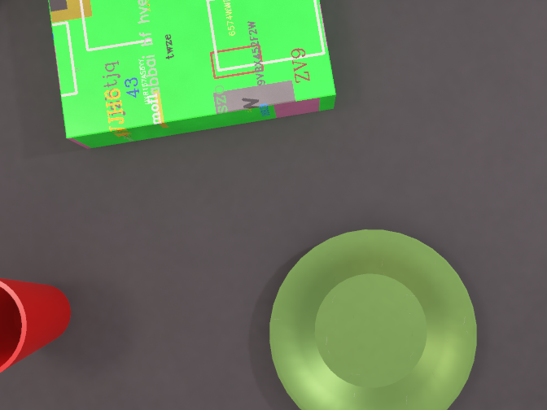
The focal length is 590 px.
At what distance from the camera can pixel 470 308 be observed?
0.45 m

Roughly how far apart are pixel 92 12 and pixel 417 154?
278 millimetres

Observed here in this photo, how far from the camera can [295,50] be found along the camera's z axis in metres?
0.45

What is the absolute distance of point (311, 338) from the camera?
46.8 cm

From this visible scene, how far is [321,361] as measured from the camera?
467 millimetres

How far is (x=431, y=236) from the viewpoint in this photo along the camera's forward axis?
47.5cm

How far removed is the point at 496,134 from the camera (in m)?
0.48

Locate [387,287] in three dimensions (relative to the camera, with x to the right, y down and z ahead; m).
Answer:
(0.091, 0.066, 0.469)

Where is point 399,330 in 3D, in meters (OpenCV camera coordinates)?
(0.100, 0.100, 0.466)

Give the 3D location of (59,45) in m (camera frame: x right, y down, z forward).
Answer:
(-0.163, -0.122, 0.461)

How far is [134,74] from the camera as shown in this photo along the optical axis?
45.6cm

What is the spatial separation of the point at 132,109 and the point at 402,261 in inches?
9.41

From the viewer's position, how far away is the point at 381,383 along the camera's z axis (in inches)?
18.23

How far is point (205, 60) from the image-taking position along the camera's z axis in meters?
0.45

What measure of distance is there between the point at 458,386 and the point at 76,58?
0.38 metres
